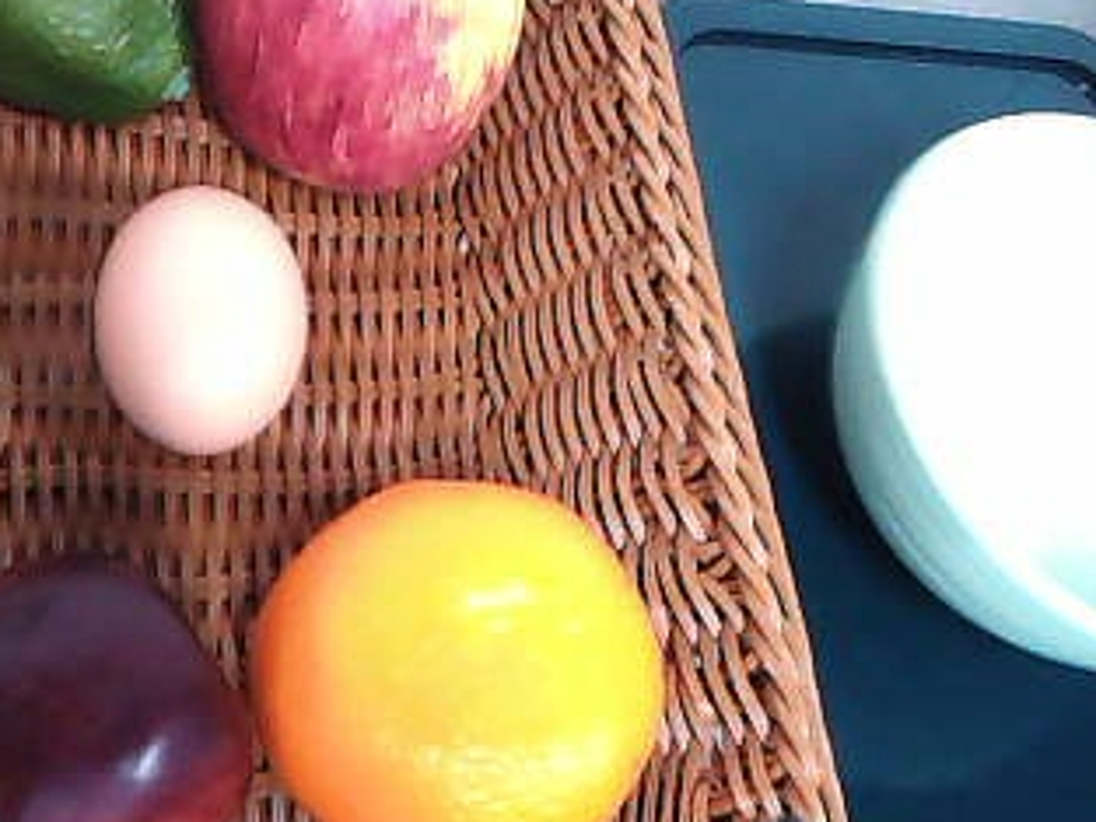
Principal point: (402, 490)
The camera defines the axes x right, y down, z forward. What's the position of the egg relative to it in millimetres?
[-40, -38, 314]
